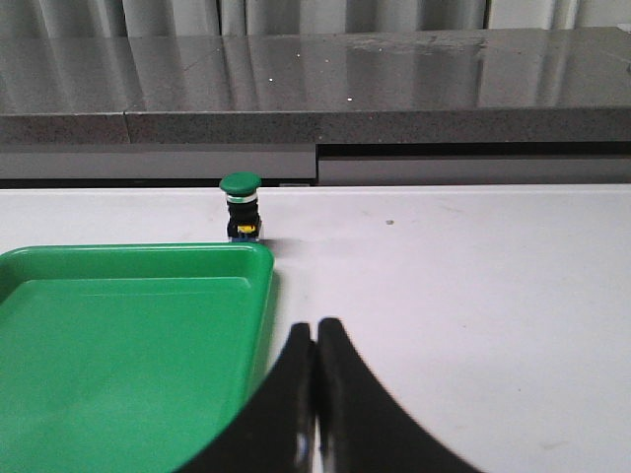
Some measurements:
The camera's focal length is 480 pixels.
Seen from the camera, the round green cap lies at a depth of 437 mm.
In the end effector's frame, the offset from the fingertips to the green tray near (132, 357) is 136 mm left, 146 mm down and 203 mm forward.
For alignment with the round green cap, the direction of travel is left.
